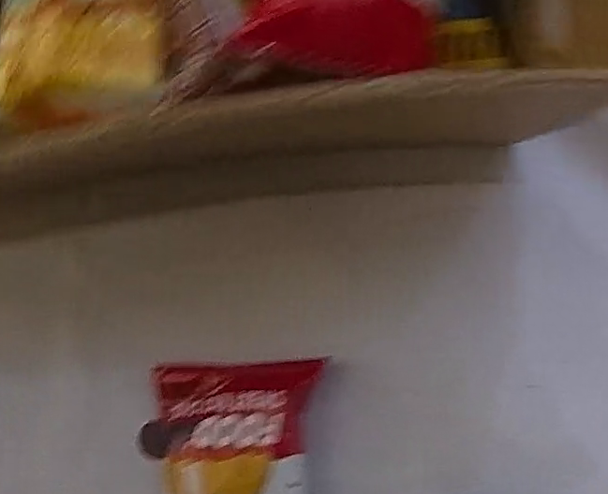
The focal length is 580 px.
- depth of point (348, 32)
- 11.2 centimeters
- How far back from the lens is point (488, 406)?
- 13.1 centimeters
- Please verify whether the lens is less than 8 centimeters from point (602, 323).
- No
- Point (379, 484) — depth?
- 12.8 centimeters
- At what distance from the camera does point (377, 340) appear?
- 14.0 centimeters
